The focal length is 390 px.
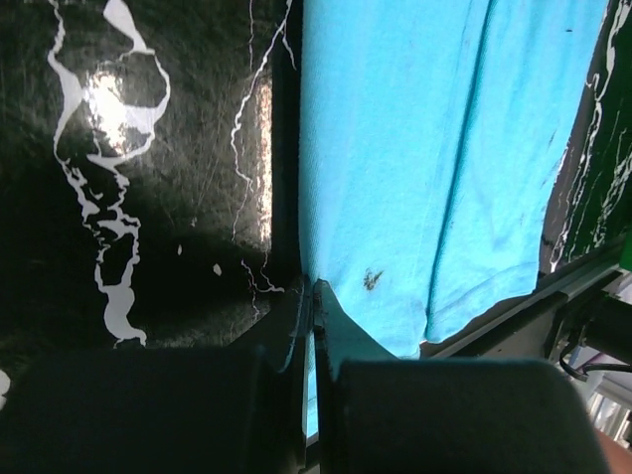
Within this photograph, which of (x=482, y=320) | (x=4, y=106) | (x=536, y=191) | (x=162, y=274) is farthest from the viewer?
(x=482, y=320)

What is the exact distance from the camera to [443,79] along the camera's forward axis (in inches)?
6.38

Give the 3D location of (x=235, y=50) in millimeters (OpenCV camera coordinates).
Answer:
(-23, -52, 108)

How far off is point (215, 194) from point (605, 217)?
431 mm

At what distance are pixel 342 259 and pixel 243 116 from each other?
6.8 cm

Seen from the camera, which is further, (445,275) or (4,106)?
(445,275)

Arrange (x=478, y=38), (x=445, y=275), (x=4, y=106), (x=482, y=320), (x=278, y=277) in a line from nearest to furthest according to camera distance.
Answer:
(x=4, y=106) < (x=278, y=277) < (x=478, y=38) < (x=445, y=275) < (x=482, y=320)

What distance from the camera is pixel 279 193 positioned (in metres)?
0.133

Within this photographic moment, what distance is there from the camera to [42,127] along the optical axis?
0.285ft

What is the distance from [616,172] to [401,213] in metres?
0.326

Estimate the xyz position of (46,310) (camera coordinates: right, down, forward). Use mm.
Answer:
(-69, 19, 99)

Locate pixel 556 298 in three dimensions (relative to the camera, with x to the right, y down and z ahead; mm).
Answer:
(243, 62, 385)

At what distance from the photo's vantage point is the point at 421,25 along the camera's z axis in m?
0.145

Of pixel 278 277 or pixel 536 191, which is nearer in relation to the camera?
pixel 278 277

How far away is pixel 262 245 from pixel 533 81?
0.175 m

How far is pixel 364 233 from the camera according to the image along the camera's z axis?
159 mm

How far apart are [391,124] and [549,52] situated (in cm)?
12.4

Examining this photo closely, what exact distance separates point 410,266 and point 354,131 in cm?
7.9

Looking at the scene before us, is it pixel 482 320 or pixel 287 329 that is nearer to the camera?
pixel 287 329

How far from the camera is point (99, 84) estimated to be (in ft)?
0.299

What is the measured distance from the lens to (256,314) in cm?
14.4

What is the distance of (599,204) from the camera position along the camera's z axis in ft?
1.211

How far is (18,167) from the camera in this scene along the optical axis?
0.283 feet
